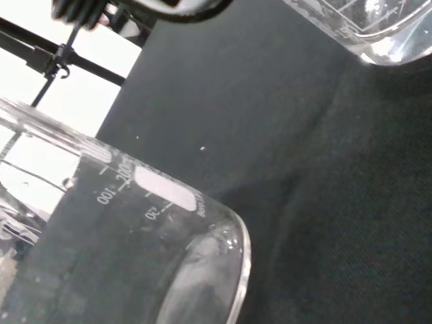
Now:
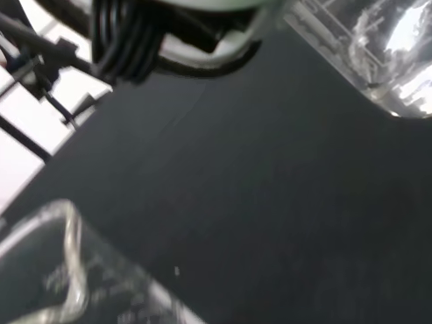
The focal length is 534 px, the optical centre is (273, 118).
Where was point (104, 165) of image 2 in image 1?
[157, 71]
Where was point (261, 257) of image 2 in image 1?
[271, 101]
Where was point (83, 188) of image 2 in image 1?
[141, 97]
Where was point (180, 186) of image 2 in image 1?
[210, 62]
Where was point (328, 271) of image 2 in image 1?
[333, 91]
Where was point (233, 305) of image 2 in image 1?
[244, 159]
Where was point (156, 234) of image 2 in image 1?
[188, 115]
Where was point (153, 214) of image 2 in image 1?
[188, 97]
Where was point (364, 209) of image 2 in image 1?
hidden
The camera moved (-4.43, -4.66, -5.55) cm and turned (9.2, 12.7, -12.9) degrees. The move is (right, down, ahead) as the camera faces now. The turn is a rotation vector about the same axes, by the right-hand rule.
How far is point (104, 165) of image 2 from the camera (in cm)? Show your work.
In image 1: (157, 71)
Lens distortion: small
Corrected for the turn = (157, 71) rotated by (-9.2, -12.7, 12.9) degrees = (31, 116)
Shift in x = 31 - 104 = -73 px
Pixels from centre = 31 - 273 = -242 px
Depth = (focal length * move right - pixels from centre * move ahead) / shift = (534 * (-4.43) - (-242) * (-5.55)) / (-73) = (-2365.62 - 1343.1) / (-73) = -3708.72 / (-73) = 50.8 cm
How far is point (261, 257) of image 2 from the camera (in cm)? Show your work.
In image 1: (271, 101)
Lens distortion: small
Corrected for the turn = (271, 101) rotated by (-9.2, -12.7, 12.9) degrees = (145, 174)
Shift in x = 145 - 261 = -116 px
Pixels from centre = 145 - 273 = -128 px
Depth = (focal length * move right - pixels from centre * move ahead) / shift = (534 * (-4.43) - (-128) * (-5.55)) / (-116) = (-2365.62 - 710.4) / (-116) = -3076.02 / (-116) = 26.5 cm
